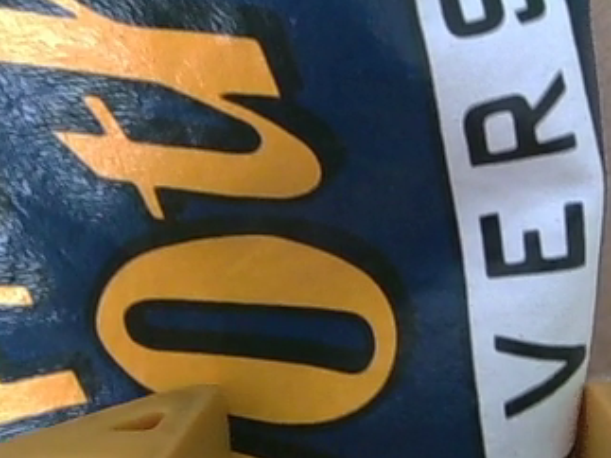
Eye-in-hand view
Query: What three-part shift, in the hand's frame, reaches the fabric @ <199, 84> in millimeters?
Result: left: 21 millimetres, up: 45 millimetres, forward: 1 millimetre
